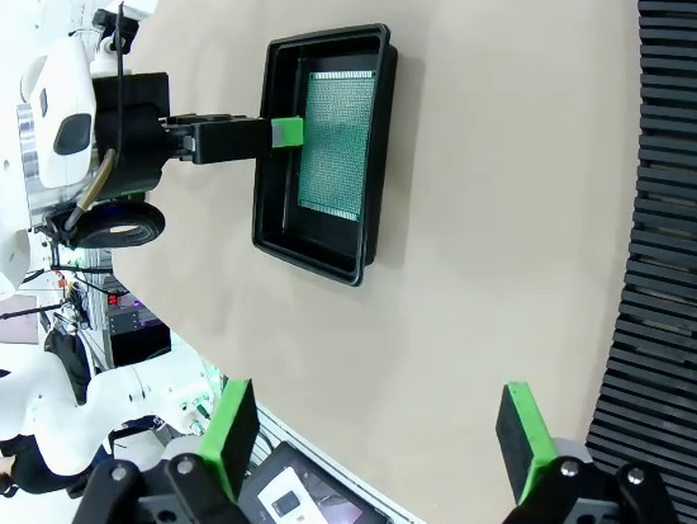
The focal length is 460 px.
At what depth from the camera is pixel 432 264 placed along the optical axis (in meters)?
0.32

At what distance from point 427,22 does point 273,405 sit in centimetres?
41.7

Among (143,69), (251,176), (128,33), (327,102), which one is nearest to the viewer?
(128,33)

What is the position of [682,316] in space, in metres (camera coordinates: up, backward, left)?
(-0.027, -0.181, -0.165)

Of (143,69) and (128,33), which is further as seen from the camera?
(143,69)

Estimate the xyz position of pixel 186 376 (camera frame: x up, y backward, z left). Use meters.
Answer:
(-0.235, -0.881, 0.337)

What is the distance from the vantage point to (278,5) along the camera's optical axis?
402 mm

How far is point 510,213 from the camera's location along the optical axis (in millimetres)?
268

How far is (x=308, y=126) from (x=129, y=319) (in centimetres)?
183.9

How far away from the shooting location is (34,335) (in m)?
2.53

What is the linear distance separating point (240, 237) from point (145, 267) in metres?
0.34

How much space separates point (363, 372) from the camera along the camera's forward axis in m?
0.38

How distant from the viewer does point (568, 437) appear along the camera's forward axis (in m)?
0.25

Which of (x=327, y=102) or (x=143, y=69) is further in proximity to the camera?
(x=143, y=69)

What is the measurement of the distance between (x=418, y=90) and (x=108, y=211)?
0.25 metres

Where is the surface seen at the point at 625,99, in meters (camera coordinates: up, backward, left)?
(0.090, -0.205, -0.151)

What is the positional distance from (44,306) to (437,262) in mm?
2751

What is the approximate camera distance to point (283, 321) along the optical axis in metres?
0.46

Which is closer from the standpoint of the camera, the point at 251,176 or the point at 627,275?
the point at 627,275

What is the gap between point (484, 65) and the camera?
264 mm

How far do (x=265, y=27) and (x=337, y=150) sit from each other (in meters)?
0.18

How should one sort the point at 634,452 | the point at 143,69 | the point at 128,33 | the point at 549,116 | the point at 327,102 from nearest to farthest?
the point at 634,452, the point at 549,116, the point at 128,33, the point at 327,102, the point at 143,69

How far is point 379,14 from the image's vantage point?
0.32 metres
